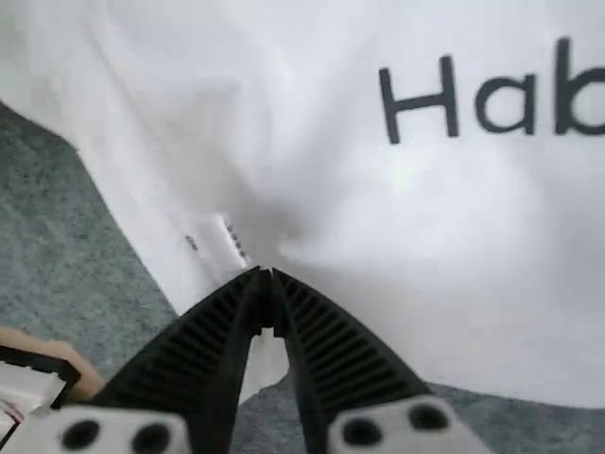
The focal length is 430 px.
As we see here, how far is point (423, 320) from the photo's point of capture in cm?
15.9

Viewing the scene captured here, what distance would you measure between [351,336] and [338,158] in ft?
0.189

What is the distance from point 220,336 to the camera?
0.100 meters

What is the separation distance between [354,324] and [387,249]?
49 millimetres

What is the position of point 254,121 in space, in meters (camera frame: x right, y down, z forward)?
(-0.013, -0.031, 0.133)

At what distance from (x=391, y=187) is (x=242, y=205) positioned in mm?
51

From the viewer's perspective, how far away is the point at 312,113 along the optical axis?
0.420 ft

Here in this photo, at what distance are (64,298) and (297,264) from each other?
12.0cm

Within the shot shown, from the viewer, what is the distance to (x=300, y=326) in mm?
105

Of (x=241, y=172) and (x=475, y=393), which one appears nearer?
(x=241, y=172)

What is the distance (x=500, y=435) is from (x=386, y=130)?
16.7 cm

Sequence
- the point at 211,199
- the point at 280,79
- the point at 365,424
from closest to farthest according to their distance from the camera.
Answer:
the point at 365,424, the point at 280,79, the point at 211,199

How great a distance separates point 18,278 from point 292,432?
0.521ft

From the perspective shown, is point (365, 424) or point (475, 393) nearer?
point (365, 424)

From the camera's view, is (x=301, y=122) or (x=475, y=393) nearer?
(x=301, y=122)

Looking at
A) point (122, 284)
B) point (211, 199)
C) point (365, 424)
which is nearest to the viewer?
point (365, 424)

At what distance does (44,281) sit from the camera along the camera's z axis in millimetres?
197

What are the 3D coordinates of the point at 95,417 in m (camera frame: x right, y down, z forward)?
(-0.035, 0.034, 0.074)

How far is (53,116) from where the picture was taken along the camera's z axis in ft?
0.480

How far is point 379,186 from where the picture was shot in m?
0.138

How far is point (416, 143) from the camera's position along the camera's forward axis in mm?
129

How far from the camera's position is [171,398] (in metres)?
0.082

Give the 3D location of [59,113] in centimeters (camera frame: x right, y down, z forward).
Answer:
(-8.0, -3.6, 14.6)
